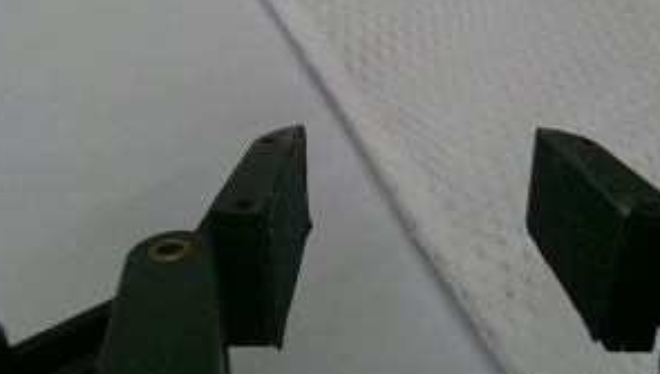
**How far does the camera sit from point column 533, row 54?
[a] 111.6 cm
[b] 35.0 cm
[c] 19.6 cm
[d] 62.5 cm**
[c] 19.6 cm

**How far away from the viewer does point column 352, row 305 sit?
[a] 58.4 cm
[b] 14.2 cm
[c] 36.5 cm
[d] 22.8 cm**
[b] 14.2 cm

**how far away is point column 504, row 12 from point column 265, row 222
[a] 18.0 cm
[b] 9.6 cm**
[a] 18.0 cm

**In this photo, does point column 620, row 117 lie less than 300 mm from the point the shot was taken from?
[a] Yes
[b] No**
[a] Yes

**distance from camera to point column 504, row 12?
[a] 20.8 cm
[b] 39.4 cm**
[a] 20.8 cm

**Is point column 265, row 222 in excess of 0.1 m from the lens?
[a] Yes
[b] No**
[b] No

